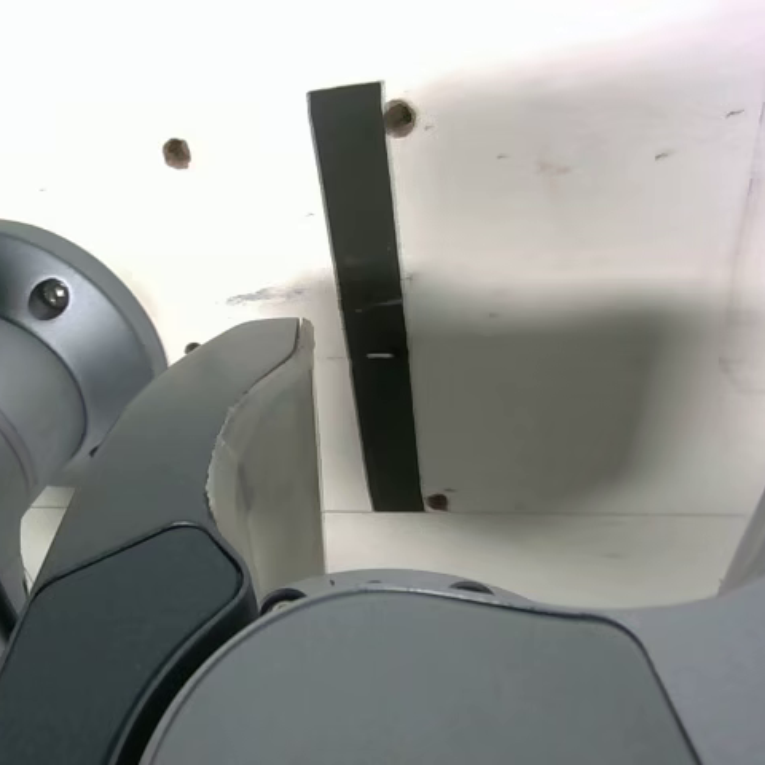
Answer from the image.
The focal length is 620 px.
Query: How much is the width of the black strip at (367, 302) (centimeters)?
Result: 2.0 centimeters.
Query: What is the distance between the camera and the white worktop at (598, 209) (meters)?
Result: 0.168 meters.
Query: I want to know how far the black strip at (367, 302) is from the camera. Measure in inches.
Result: 7.7 inches.
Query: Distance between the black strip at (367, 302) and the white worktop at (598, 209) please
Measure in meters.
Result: 0.069 meters.
